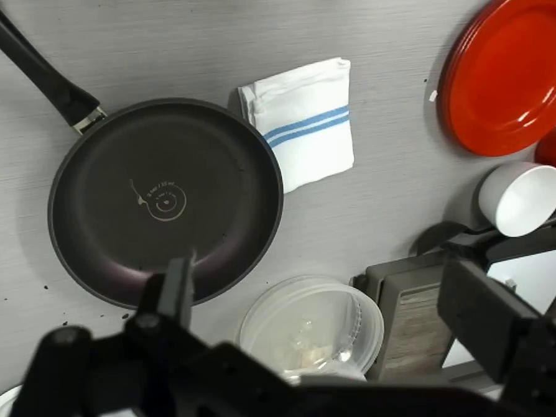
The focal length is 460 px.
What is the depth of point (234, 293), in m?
0.75
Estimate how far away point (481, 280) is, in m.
0.14
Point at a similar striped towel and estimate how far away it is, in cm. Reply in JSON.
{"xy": [308, 130], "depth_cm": 62.4}
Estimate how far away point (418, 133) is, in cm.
70.1
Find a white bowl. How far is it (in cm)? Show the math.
Location: (520, 199)
Edge pixels: (494, 169), (548, 218)
Size in pixels = √((548 - 494)² + (218 - 169)²) = 73 px
Physical size ≈ 11.7 cm
Distance from the camera = focal length × physical size / size in pixels = 460 × 11.7 / 73 = 73.7 cm
